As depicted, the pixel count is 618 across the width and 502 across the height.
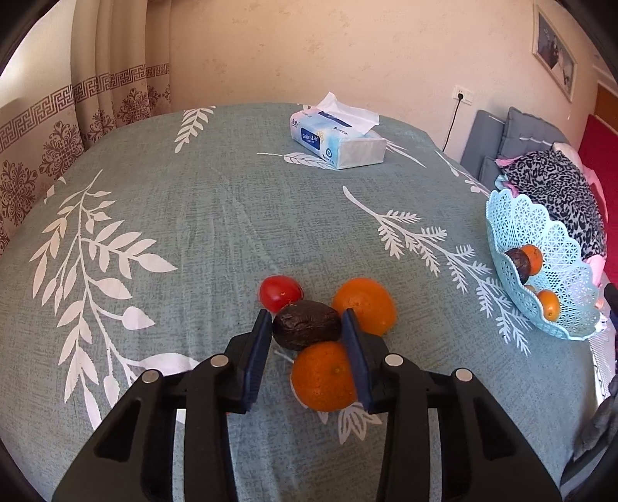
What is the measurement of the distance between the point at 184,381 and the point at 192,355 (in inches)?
2.62

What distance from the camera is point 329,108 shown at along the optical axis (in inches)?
12.51

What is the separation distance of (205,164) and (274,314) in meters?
0.226

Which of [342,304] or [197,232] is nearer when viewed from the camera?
[342,304]

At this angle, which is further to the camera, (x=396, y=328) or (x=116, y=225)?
(x=116, y=225)

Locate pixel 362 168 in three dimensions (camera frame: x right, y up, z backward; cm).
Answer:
(7.7, 11.7, -30.2)

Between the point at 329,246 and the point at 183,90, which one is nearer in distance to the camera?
the point at 329,246

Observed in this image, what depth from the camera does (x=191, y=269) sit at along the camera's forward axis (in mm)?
170

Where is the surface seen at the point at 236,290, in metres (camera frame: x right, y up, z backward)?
(-0.050, -0.026, -0.163)

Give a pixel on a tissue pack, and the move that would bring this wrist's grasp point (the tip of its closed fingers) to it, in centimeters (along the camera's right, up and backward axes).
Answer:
[337, 135], offset (3.9, 18.3, -13.7)

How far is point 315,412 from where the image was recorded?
0.114m

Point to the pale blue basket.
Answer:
(541, 247)

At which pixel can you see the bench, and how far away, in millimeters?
(216,216), 211 millimeters

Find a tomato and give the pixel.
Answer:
(280, 293)

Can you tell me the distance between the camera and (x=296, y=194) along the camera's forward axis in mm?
245

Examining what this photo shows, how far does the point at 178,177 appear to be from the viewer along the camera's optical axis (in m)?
0.248

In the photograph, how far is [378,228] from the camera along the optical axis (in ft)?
0.737

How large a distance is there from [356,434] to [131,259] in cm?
21.4

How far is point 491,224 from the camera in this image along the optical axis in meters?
0.172

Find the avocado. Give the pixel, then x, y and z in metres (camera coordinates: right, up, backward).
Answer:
(306, 324), at (0.000, -0.035, -0.116)

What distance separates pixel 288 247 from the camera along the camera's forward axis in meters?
0.197

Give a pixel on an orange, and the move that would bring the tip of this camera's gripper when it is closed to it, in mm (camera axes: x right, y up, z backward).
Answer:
[365,305], offset (35, 5, -4)

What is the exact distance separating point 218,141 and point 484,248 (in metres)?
0.401
